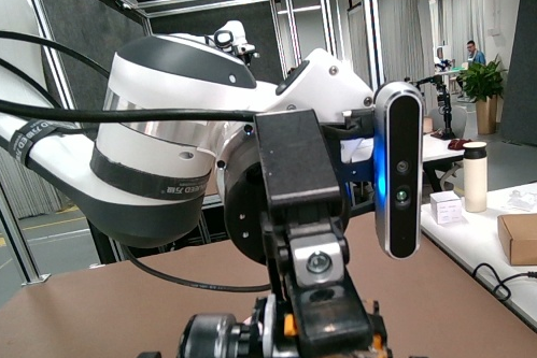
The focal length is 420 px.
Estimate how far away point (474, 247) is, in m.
1.067
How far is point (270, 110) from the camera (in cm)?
27.5
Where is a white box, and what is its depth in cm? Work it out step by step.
Pixel: (447, 205)
Edges: (431, 209), (460, 206)
Size in the image = √((460 - 431)² + (209 - 206)²) = 29 px
Actual size ≈ 8.8 cm
Depth = focal length · actual size / size in the image = 420 · 8.8 / 29 = 127.4 cm
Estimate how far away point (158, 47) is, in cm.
28.2
